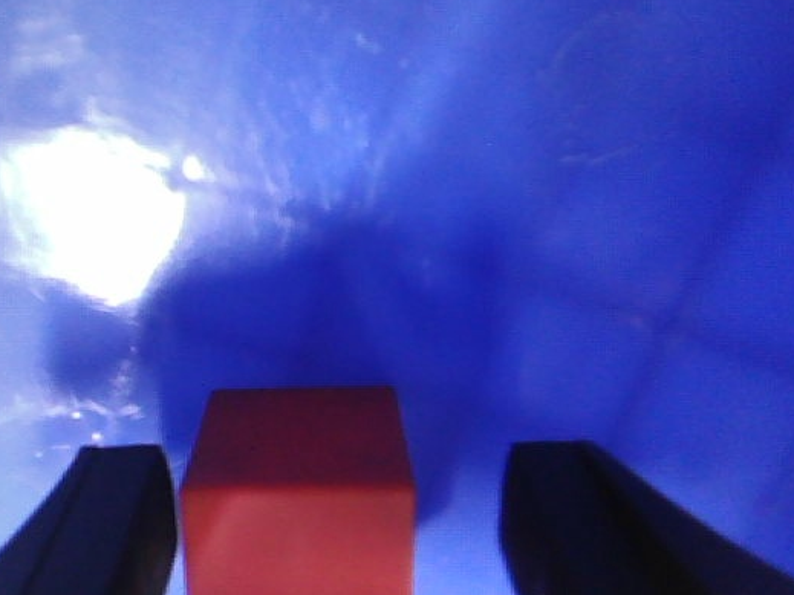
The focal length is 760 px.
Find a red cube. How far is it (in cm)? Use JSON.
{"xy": [299, 549], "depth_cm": 11.7}
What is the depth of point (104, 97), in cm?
13.6
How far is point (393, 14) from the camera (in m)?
0.136
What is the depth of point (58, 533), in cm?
9.1
